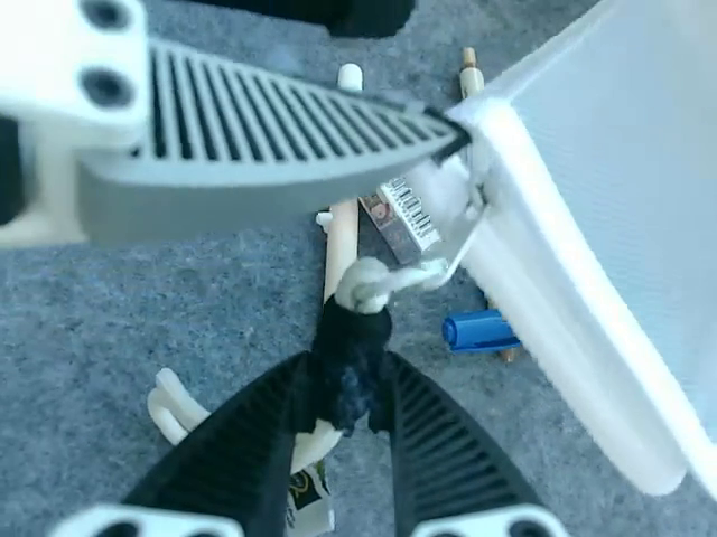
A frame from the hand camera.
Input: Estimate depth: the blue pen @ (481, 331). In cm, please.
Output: 18.0 centimetres.
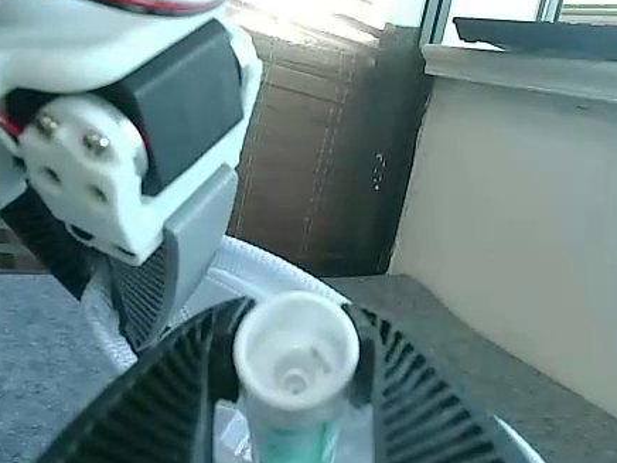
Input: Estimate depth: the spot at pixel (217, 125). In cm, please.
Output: 13.4 centimetres.
